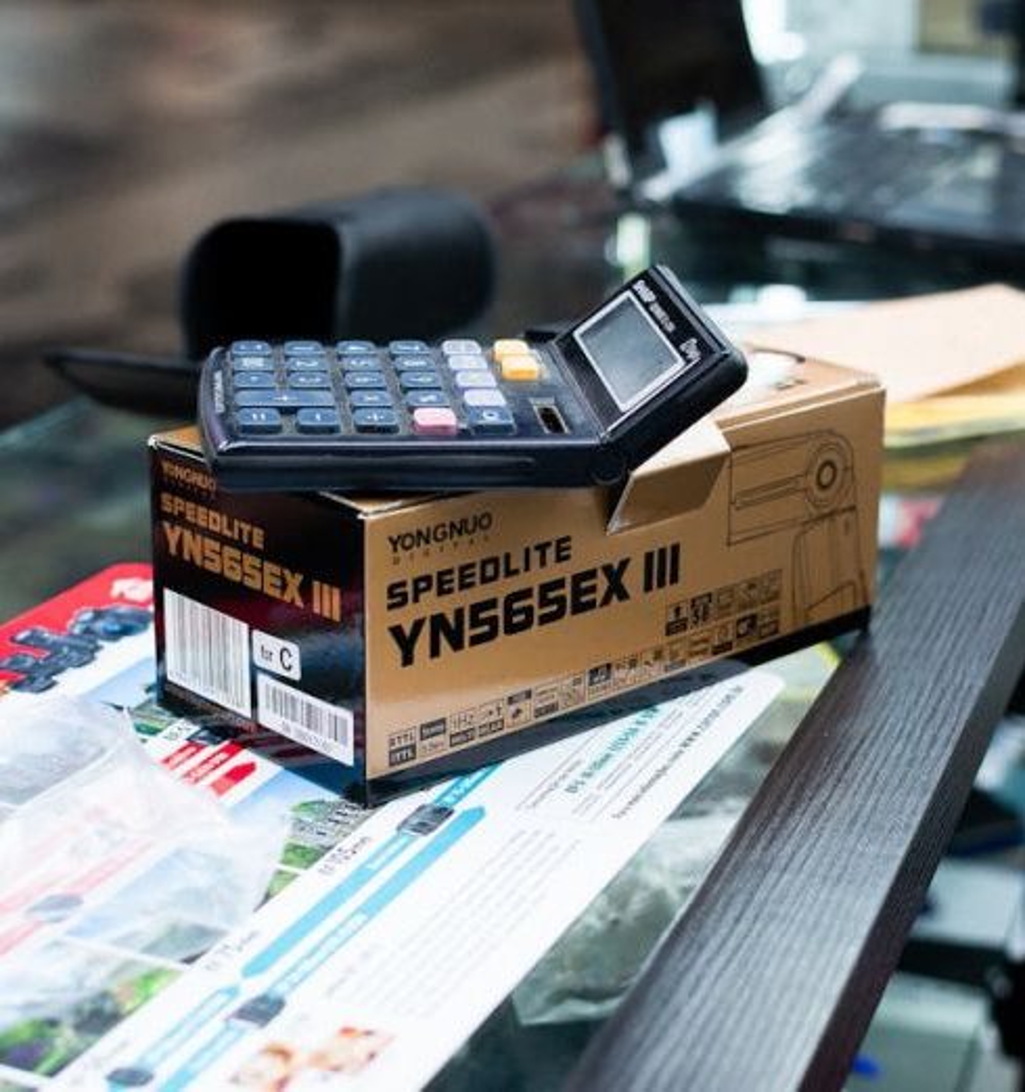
### Which is closer to the camera if you compare the cardboard box seen at 515,582 and the black lens pouch seen at 310,287?
the cardboard box

### Figure out the length of the barcode on box seen at 208,653.
~1.7 inches

### Could you estimate how far the barcode on box seen at 208,653 is from the camera?
~33.9 inches

### Along whichever side is longest, how long is the cardboard box seen at 515,582?
~8.1 inches

